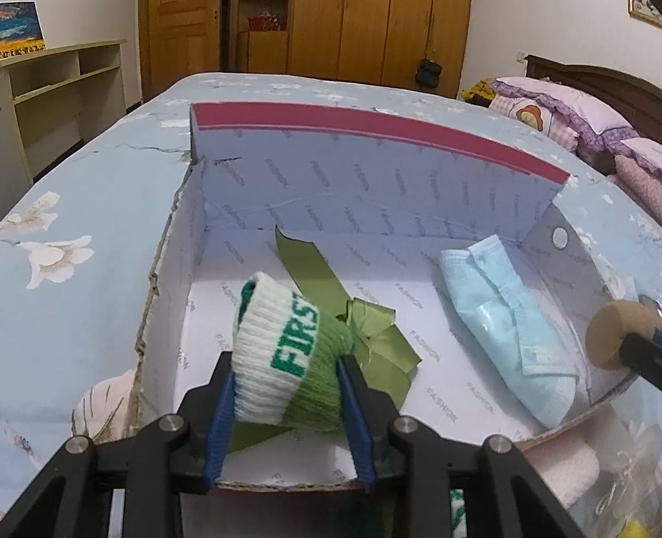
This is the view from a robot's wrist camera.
[request] Please report the distance between the lens and pixel 418,263. Round it.
[reply] I'd say 22 centimeters.
[request] Give the depth of pixel 425,375 relative to the camera. Round it.
[reply] 16 centimeters.
[request] Check whether the distance from the camera to pixel 344,77 is below 140 centimeters.
[reply] no
